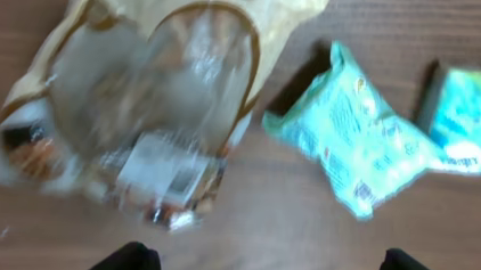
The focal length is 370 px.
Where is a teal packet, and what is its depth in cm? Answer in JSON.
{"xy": [328, 115], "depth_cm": 23.1}
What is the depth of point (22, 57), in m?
0.24
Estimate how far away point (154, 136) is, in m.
0.23
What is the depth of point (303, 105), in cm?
23.0
